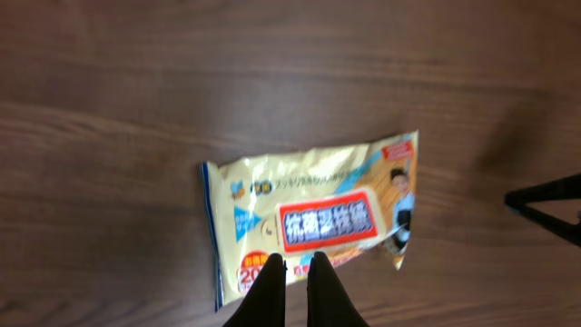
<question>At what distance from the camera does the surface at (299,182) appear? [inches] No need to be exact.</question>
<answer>11 inches.</answer>
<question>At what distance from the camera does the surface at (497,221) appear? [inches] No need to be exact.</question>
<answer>15 inches.</answer>
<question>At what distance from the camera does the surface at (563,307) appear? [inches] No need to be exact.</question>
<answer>16 inches.</answer>
